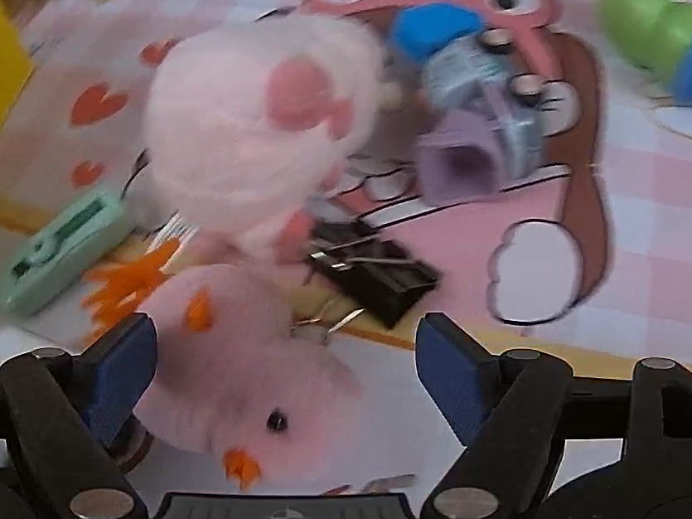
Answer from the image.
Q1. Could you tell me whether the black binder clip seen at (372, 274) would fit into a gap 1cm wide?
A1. no

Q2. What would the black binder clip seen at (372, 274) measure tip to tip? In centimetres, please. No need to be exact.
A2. 5cm

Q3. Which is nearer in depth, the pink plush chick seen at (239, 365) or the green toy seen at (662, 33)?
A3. the pink plush chick

